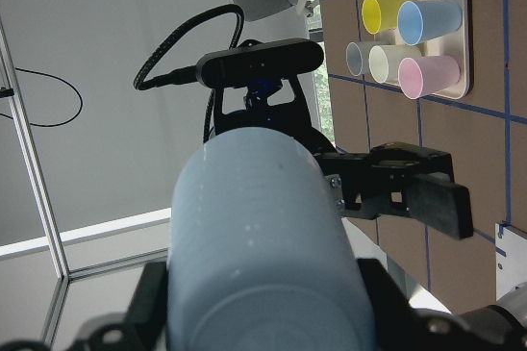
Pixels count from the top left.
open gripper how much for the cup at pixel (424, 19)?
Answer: around 6.5 cm
